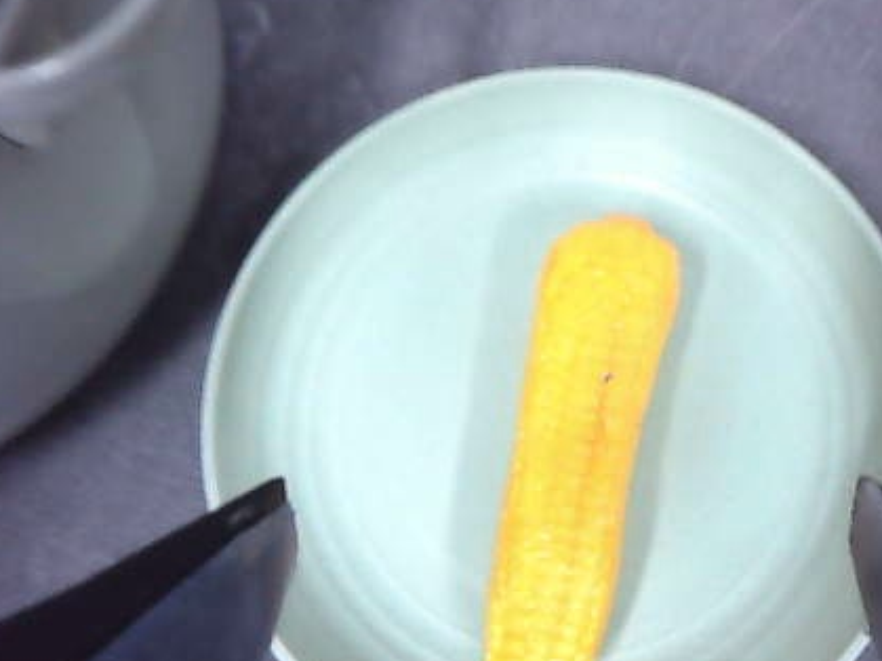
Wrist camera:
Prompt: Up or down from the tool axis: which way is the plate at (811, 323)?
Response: Down.

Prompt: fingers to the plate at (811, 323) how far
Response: Roughly 6.6 in.

